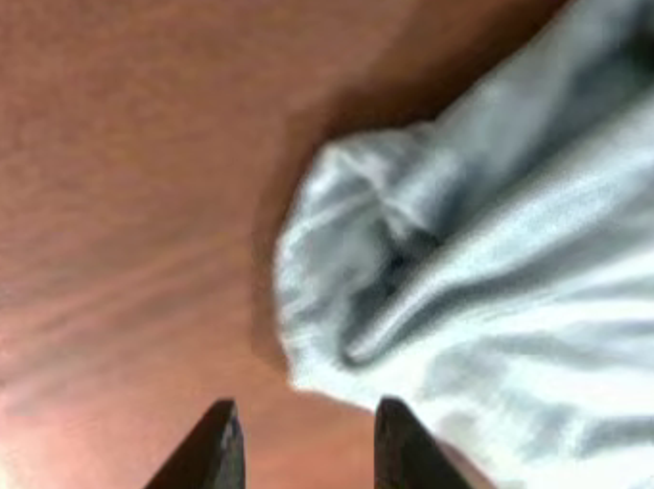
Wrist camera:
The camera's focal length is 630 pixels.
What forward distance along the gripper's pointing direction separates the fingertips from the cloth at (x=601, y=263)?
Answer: 105 mm
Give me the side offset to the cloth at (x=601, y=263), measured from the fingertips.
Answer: 94 mm right
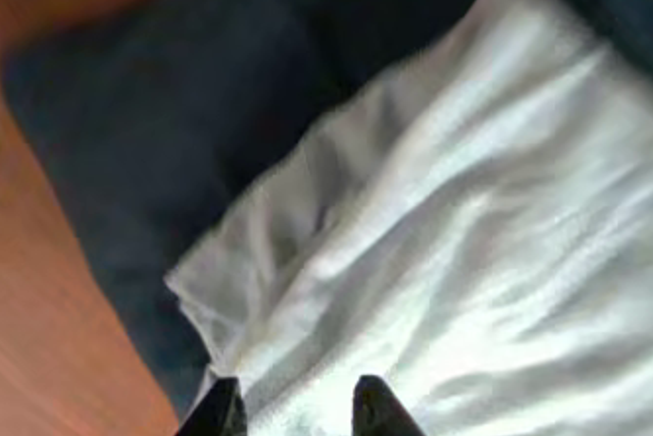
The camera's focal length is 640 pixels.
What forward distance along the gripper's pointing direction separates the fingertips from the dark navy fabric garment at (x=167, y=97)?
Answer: 149 mm
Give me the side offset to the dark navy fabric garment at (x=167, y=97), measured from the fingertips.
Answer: 50 mm left
